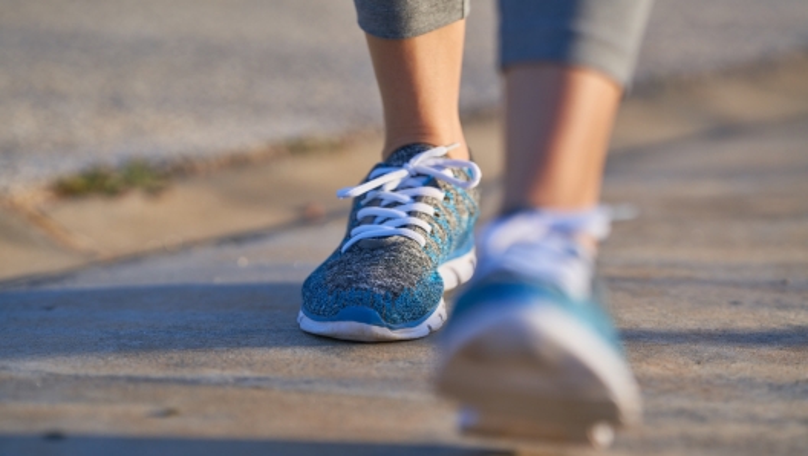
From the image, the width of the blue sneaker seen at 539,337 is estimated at 98 mm.
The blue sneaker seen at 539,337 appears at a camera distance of 797 mm.
